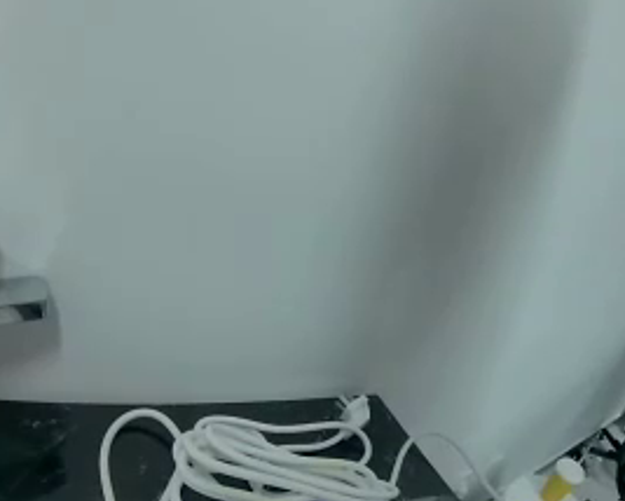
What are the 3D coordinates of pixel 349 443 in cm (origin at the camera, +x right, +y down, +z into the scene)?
(4.2, 30.2, 51.5)

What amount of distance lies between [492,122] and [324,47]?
29.6 cm

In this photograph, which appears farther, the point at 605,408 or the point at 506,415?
the point at 605,408

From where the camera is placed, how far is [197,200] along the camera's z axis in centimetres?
43.1

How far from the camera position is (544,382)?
42.73 inches

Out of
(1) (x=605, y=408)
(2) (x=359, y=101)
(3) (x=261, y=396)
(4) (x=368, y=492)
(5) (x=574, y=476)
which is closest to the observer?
(4) (x=368, y=492)

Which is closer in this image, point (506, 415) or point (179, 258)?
point (179, 258)

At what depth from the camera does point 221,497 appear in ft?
1.092

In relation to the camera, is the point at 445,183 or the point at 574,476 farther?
the point at 574,476

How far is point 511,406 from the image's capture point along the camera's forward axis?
3.396 feet

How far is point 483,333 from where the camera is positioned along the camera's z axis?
76.1 centimetres

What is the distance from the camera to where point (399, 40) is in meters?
0.422

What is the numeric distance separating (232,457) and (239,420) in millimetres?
125

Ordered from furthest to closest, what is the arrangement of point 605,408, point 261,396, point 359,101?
point 605,408 > point 261,396 > point 359,101

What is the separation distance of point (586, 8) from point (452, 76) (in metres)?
0.336

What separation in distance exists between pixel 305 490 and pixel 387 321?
341mm

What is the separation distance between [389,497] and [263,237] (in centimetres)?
36.6

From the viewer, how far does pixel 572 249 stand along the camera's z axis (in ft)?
2.535

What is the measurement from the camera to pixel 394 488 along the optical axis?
0.390m

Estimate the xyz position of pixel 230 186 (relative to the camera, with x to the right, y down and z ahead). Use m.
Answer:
(-0.095, -0.074, 0.438)

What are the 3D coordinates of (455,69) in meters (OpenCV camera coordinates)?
(0.178, -0.264, 0.459)

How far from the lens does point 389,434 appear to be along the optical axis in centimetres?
55.3

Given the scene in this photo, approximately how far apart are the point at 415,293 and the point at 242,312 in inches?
11.74
